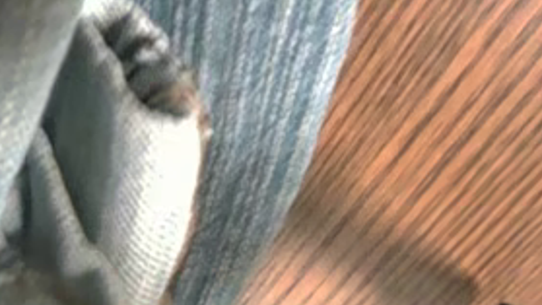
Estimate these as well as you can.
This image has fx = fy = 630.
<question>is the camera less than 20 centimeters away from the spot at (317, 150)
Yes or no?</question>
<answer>yes</answer>
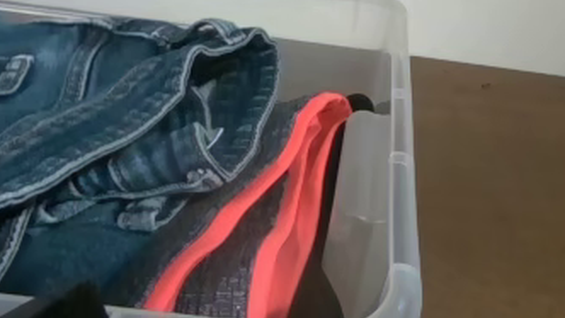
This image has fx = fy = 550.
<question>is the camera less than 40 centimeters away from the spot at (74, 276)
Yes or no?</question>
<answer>yes</answer>
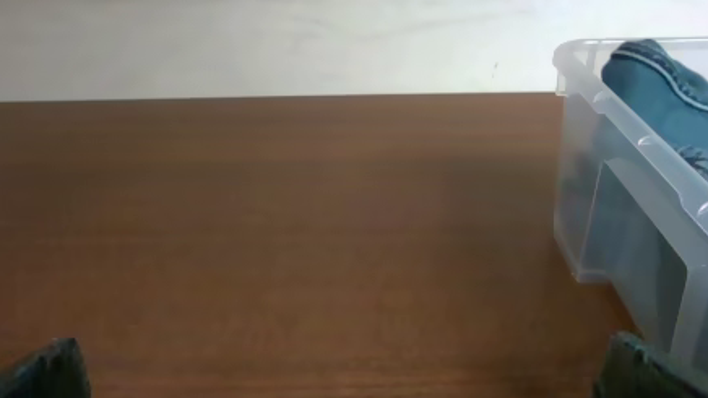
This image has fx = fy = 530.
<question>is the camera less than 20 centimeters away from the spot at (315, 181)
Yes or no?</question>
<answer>no</answer>
